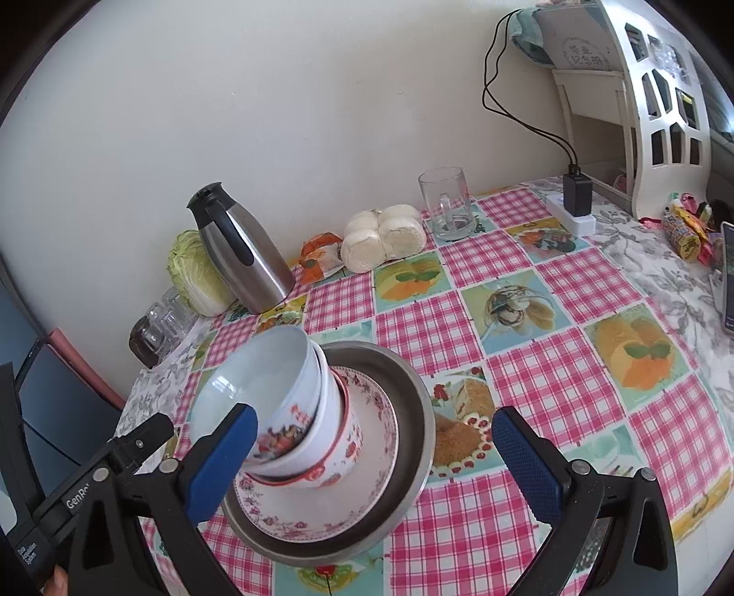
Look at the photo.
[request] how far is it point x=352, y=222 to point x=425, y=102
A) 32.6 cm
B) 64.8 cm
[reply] A)
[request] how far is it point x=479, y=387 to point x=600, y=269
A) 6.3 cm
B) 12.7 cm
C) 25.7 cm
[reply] C)
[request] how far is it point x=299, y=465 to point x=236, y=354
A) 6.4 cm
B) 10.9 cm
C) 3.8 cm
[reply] B)
